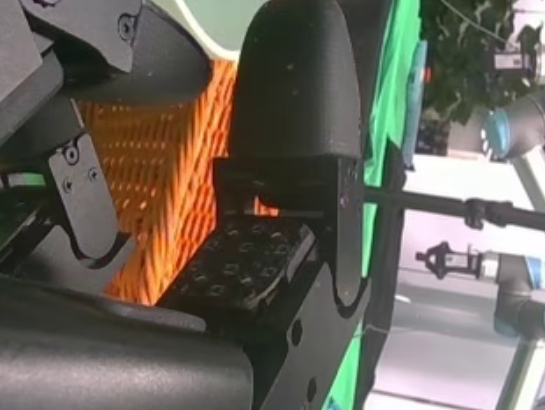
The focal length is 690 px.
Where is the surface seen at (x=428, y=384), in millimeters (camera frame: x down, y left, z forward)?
(473, -410, 1816)

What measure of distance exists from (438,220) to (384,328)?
0.642 metres

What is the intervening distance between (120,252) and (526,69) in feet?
3.836

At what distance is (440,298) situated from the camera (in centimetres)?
158.8

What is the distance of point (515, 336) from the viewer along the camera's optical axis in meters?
1.432

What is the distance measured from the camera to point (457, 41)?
3774 mm

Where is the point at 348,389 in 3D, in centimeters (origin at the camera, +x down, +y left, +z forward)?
(29.6, -12.2, 110.3)

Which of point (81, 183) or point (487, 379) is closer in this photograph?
point (81, 183)

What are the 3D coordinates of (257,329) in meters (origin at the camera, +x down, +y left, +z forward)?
(0.023, 0.003, 0.126)

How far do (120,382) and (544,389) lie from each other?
1.751 meters

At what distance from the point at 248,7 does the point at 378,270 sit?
104.5cm

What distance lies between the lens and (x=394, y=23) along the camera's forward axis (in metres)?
1.121

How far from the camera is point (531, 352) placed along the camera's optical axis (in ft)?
4.504

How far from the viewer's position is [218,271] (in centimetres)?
13.6

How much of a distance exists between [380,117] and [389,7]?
17.3 centimetres

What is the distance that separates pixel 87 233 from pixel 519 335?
1.384m

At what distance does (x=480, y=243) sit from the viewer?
1.889 m

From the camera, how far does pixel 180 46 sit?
15.6 centimetres

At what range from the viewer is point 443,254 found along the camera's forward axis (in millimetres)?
1515

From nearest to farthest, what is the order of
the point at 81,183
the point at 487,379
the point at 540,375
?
1. the point at 81,183
2. the point at 540,375
3. the point at 487,379

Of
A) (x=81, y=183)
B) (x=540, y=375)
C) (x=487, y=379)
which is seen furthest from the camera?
(x=487, y=379)

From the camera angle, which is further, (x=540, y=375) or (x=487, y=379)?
(x=487, y=379)
